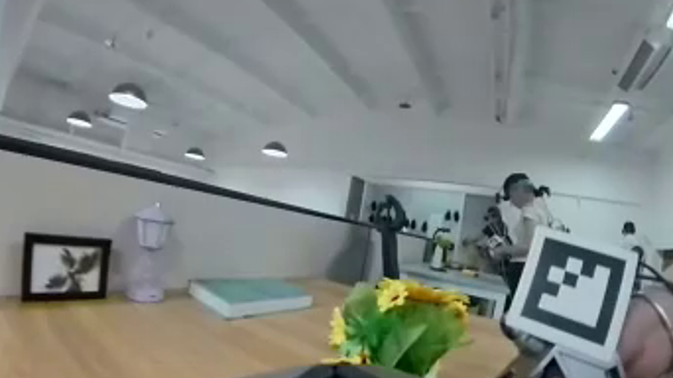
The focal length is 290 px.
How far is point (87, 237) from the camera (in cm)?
43.0
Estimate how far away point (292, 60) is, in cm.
438.4
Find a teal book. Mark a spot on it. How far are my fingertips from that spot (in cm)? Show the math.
Where the fingertips would meet: at (350, 355), depth ≈ 11.0 cm
Teal book: at (254, 298), depth ≈ 58.4 cm
Forward = object depth - fingertip depth = 58.4 - 11.0 = 47.4 cm
Right of the fingertips ≈ -16.1 cm
Down from the fingertips ≈ 10.7 cm
Distance = √(forward² + right² + down²) = √(47.4² + (-16.1)² + 10.7²) = 51.2 cm
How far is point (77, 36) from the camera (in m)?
3.175
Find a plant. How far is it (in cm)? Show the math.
Position in the image: (394, 323)
Opposite edges: (334, 313), (466, 338)
Size in pixels = √((466 - 334)² + (338 - 313)²) = 134 px
Physical size ≈ 13.1 cm
Depth = focal length × physical size / size in pixels = 290 × 13.1 / 134 = 28.4 cm
